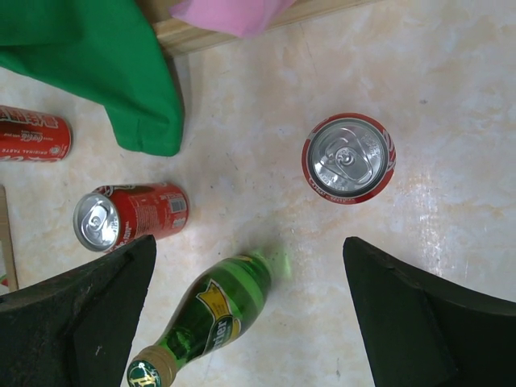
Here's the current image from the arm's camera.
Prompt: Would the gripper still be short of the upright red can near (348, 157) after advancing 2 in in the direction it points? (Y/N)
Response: Y

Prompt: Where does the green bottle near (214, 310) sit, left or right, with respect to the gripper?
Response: Left

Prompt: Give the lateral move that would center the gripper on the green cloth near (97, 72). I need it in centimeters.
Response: 16.3 cm left

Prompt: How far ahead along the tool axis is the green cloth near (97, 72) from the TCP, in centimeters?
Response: 22.8 cm

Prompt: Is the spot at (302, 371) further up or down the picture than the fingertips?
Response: Down

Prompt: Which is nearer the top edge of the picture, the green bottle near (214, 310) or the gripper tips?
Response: The gripper tips

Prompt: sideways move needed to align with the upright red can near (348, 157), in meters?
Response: 0.065 m right

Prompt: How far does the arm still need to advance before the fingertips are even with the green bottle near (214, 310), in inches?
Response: 0.4 in

